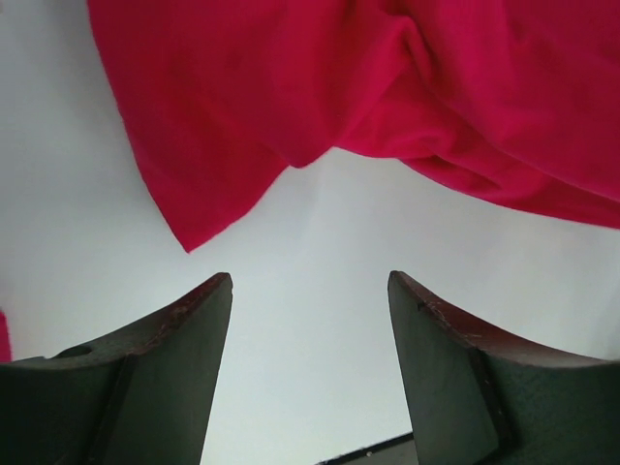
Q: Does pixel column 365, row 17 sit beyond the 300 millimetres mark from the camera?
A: no
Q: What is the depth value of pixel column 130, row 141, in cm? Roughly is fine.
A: around 16 centimetres
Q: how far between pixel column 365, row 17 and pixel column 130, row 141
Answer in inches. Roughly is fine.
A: around 4 inches
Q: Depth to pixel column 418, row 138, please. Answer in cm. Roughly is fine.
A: around 19 centimetres
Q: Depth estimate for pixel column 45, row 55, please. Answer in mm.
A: around 138 millimetres
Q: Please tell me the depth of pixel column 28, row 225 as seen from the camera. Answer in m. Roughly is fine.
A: around 0.16 metres
